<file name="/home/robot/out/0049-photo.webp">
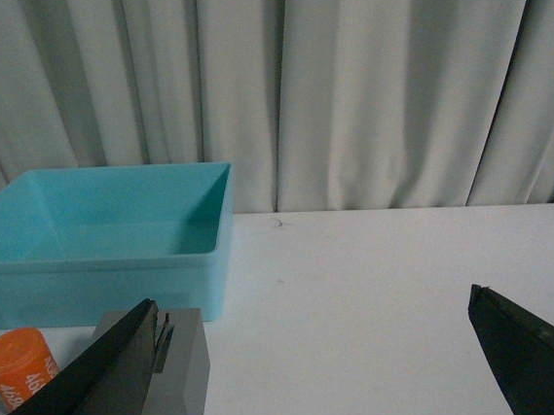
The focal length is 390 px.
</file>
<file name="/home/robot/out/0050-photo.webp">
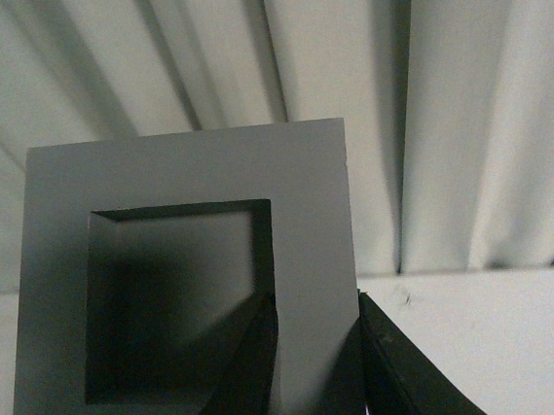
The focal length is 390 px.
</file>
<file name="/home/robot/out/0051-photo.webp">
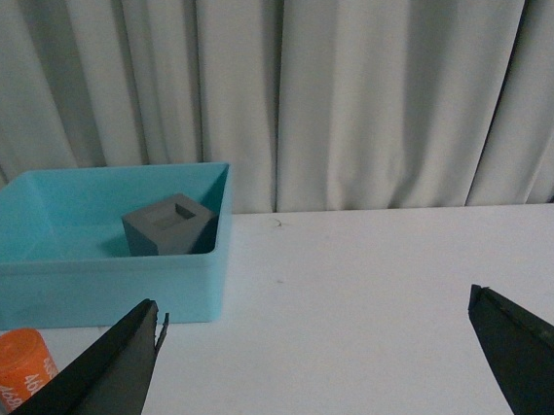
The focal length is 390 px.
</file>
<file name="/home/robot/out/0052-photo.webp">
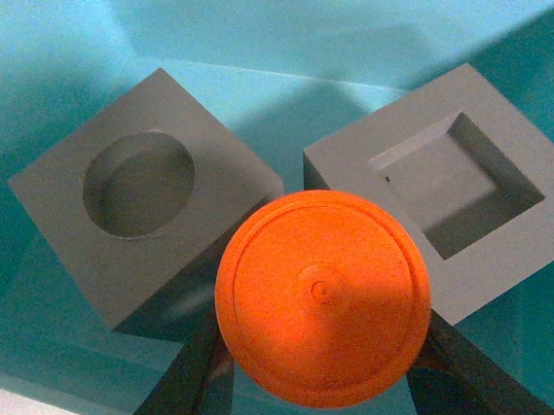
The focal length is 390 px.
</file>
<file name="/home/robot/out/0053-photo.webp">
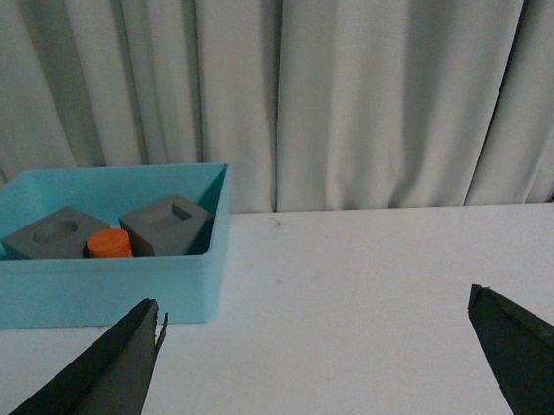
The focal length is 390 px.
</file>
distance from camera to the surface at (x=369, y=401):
355 mm
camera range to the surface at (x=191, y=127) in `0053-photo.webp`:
568 mm
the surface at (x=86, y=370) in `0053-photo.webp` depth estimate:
71 mm
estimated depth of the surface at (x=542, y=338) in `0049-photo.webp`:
78 mm
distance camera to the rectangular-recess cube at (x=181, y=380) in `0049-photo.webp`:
283 mm
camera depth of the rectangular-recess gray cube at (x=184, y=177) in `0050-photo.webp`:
100 mm
